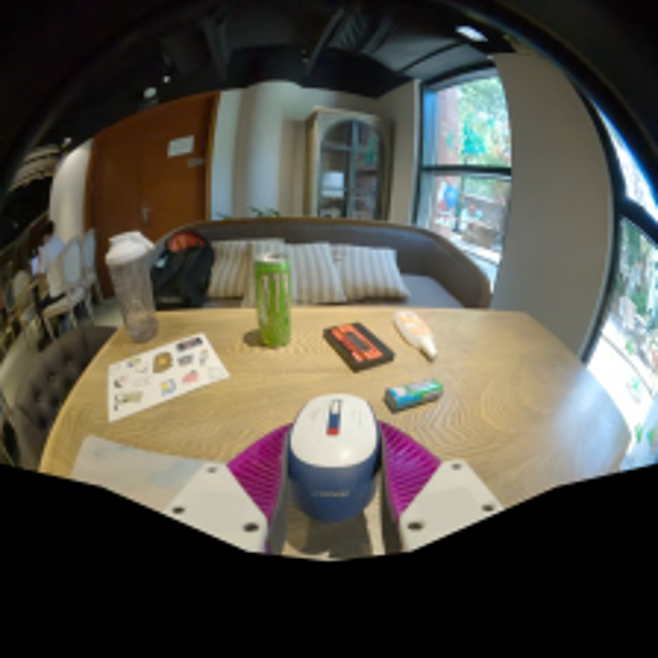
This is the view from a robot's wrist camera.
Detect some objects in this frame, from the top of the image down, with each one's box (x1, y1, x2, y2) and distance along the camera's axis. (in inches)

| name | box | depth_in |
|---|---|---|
| wooden display cabinet | [306, 109, 394, 220] | 85.1 |
| brown sofa | [176, 217, 491, 308] | 54.8 |
| clear shaker bottle | [106, 232, 159, 344] | 13.1 |
| black backpack | [150, 232, 214, 311] | 42.4 |
| striped pillow | [209, 238, 285, 300] | 47.2 |
| striped pillow | [332, 244, 411, 303] | 47.9 |
| striped pillow | [244, 244, 347, 306] | 46.1 |
| green drink can | [253, 253, 291, 347] | 14.7 |
| white glue bottle | [394, 311, 438, 361] | 19.5 |
| black and red cassette | [323, 323, 394, 370] | 17.0 |
| sticker sheet | [109, 335, 229, 423] | 13.7 |

